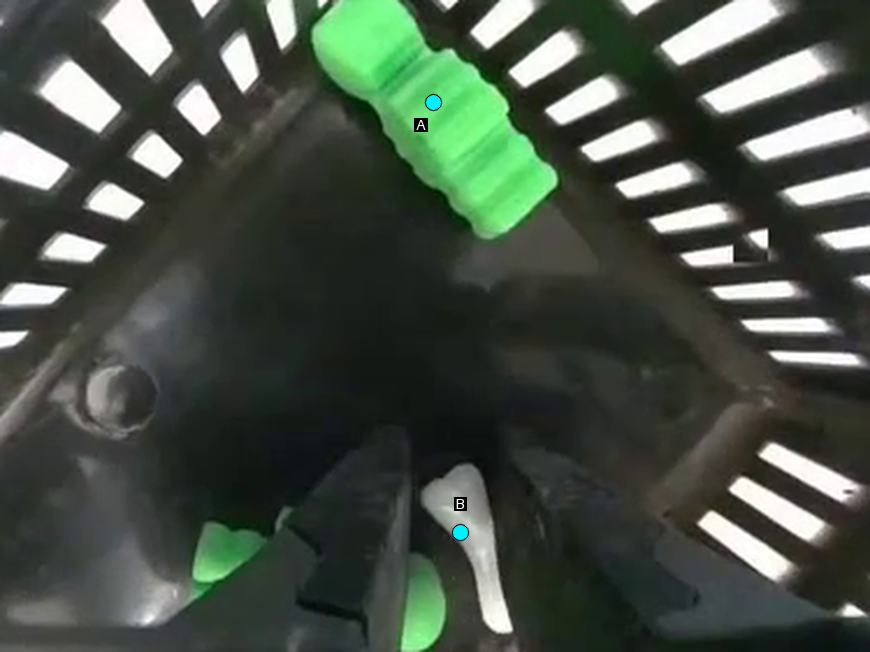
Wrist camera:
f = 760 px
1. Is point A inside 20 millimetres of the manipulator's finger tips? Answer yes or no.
no
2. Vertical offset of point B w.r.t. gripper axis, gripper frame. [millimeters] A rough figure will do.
Offset is 7 millimetres down.
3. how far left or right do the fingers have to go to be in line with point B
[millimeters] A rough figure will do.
Something like 1 millimetre left.
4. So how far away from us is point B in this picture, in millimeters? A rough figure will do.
Roughly 106 millimetres.
